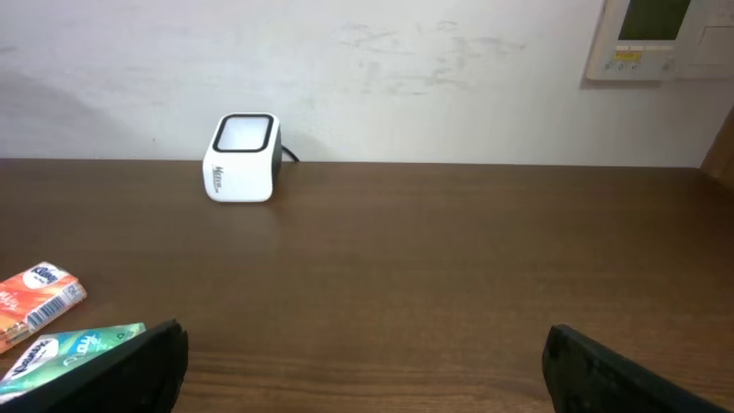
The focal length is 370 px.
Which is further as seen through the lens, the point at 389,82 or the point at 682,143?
the point at 682,143

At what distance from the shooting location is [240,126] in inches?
20.75

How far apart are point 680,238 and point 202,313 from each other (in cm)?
53.7

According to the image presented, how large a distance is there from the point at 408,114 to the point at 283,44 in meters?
0.21

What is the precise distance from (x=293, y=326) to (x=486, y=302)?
17.6cm

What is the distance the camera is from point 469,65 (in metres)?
0.55

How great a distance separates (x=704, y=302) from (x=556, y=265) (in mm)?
127

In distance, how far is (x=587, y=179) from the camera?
1.901ft

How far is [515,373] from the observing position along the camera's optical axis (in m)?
0.28

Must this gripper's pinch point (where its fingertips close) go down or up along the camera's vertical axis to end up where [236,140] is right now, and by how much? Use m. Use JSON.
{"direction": "up", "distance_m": 0.123}

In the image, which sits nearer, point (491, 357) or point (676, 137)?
point (491, 357)

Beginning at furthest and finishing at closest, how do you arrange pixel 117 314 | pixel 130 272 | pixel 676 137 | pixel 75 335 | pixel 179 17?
pixel 676 137 > pixel 179 17 > pixel 130 272 > pixel 117 314 > pixel 75 335

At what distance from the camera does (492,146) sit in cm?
60.9

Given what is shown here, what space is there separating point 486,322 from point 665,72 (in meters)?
0.50

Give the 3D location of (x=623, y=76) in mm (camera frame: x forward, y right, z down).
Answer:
(542, 382, -189)

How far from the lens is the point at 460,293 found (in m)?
0.35

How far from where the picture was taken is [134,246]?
0.42 m

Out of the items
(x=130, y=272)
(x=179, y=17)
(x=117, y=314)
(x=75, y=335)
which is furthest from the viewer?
(x=179, y=17)

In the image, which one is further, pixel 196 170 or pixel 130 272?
pixel 196 170

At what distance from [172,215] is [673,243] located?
60.7 centimetres

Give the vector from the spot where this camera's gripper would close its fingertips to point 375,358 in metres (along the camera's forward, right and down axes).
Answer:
(0.193, 0.009, 0.084)

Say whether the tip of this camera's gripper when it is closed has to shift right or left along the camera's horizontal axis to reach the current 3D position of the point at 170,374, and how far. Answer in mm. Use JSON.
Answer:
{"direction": "left", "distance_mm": 46}

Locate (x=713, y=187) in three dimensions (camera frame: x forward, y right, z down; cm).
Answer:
(56.1, 53.2, -2.7)

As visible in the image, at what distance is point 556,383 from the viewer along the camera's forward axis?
89mm

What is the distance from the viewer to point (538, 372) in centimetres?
27.8

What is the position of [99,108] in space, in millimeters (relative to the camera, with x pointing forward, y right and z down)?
(589, -423, -155)

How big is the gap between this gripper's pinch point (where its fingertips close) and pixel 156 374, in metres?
0.05
